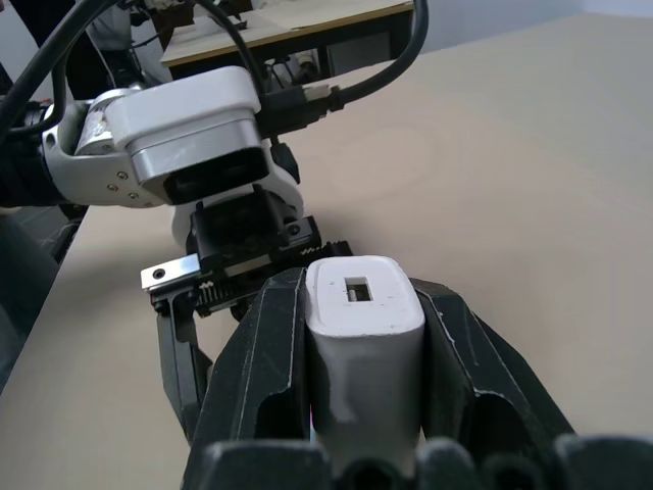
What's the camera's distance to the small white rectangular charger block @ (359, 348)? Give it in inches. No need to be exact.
3 inches.
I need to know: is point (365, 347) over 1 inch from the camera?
Yes.
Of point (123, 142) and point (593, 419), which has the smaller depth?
Point (123, 142).
